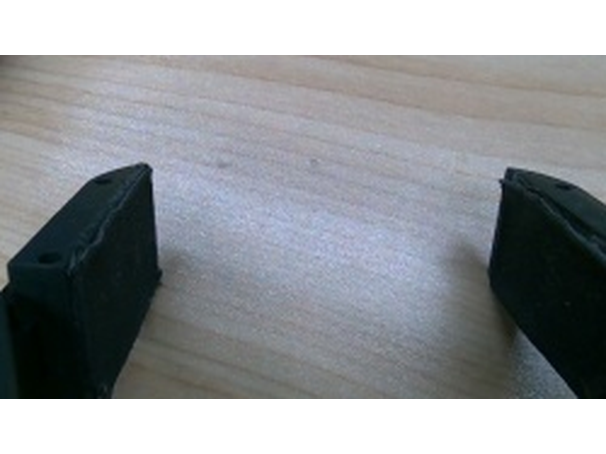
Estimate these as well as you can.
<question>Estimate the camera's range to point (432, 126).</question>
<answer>Approximately 121 mm.</answer>
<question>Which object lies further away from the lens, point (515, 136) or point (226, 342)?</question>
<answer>Point (515, 136).</answer>
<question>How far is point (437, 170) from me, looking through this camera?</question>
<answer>It's roughly 116 mm from the lens.</answer>
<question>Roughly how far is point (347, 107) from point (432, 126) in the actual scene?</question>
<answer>I'd say 20 mm.</answer>
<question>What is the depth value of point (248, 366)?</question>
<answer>98 mm from the camera.</answer>
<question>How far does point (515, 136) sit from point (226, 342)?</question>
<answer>78 mm or so.</answer>
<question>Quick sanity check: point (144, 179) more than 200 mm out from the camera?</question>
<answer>Nope.</answer>
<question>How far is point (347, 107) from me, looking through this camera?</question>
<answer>Around 123 mm.</answer>
